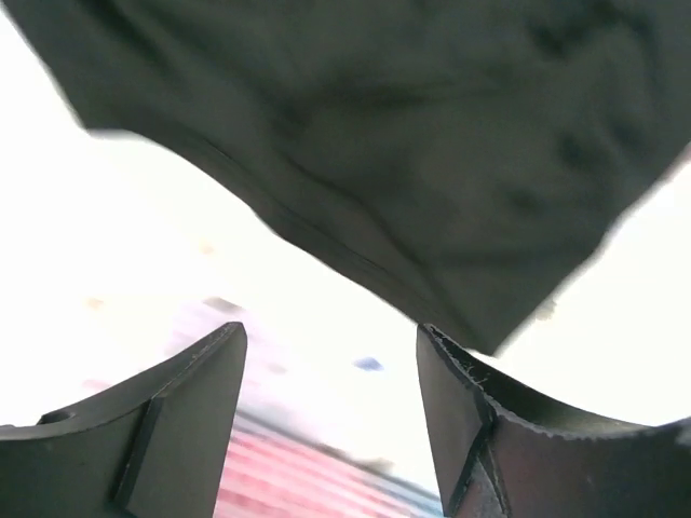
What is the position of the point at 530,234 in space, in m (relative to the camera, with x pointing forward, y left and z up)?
(0.214, -0.091, 0.014)

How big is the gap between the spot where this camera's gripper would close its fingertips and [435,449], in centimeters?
5.2

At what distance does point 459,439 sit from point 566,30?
0.173 m

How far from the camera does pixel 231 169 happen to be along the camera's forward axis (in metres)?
0.198

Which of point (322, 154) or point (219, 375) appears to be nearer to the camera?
point (219, 375)

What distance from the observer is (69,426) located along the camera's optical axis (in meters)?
0.063

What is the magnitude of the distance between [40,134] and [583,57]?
0.803 ft

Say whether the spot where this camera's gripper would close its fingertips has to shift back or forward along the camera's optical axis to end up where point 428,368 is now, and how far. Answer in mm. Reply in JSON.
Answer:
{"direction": "back", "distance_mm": 22}

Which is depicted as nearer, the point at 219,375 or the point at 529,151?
the point at 219,375

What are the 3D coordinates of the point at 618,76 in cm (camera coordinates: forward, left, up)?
(18.4, -11.8, 8.3)

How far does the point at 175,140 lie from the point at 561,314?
222mm

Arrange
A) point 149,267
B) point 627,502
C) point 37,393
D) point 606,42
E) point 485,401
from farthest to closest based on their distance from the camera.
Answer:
1. point 37,393
2. point 149,267
3. point 606,42
4. point 485,401
5. point 627,502

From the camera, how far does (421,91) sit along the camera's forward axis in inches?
7.27

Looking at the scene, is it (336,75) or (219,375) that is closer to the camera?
(219,375)

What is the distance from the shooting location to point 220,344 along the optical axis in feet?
0.389

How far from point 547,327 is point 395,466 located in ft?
0.451

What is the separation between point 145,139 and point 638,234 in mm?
251

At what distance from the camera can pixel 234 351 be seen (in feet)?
0.435

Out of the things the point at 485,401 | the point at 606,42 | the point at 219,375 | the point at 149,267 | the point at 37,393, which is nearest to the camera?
the point at 485,401

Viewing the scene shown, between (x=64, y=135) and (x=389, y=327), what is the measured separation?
0.610 ft

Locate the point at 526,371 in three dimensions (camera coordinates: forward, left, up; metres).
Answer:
(0.254, -0.105, -0.066)

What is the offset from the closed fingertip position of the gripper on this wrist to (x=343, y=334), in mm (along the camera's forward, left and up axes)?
(91, -3, -16)

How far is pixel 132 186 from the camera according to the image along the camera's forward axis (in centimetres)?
20.1

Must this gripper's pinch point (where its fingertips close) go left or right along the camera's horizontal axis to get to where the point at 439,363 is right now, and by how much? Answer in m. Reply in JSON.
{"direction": "right", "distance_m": 0.031}

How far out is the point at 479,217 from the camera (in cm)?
21.0

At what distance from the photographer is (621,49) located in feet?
0.588

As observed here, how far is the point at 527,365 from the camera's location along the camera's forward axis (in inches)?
9.91
